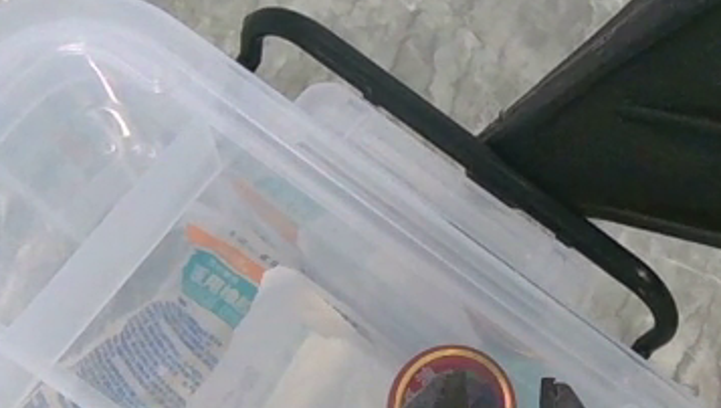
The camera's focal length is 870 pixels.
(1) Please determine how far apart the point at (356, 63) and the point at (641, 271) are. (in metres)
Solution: Approximately 0.068m.
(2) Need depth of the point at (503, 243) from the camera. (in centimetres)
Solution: Approximately 16.7cm.
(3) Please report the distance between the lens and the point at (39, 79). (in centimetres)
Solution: Approximately 16.8cm.
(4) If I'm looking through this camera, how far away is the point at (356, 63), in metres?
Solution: Approximately 0.174m.
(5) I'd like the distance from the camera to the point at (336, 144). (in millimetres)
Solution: Approximately 168mm.
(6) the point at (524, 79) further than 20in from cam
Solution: No.
